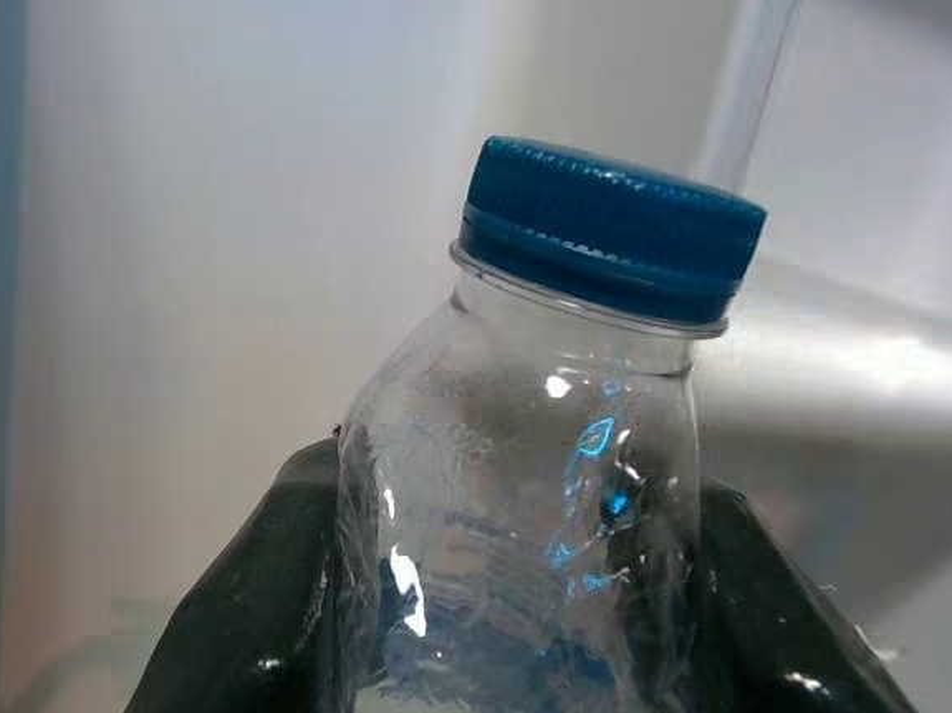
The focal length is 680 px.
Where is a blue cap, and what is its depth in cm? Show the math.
Pixel: (611, 222)
Edges: (468, 192), (745, 272)
Size in the image = √((745 - 468)² + (272 - 192)²) = 288 px
Real size ≈ 2.9 cm
Distance = focal length × real size / size in the image = 680 × 2.9 / 288 = 6.8 cm
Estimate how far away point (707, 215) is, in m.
0.062
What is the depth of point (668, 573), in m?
0.071
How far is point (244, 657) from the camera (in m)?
0.060
